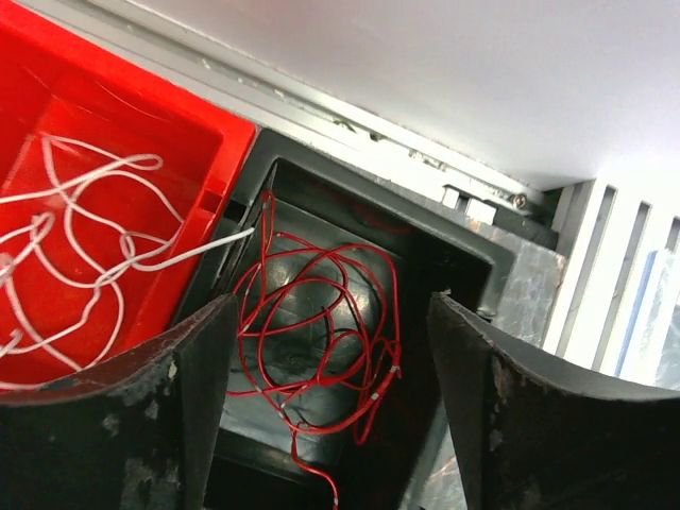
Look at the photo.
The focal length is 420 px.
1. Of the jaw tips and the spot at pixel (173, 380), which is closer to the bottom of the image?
The spot at pixel (173, 380).
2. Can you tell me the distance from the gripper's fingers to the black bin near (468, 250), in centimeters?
About 6.6 centimeters.
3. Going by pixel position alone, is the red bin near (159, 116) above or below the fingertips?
Above.
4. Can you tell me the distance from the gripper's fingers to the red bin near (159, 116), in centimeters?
About 10.5 centimeters.
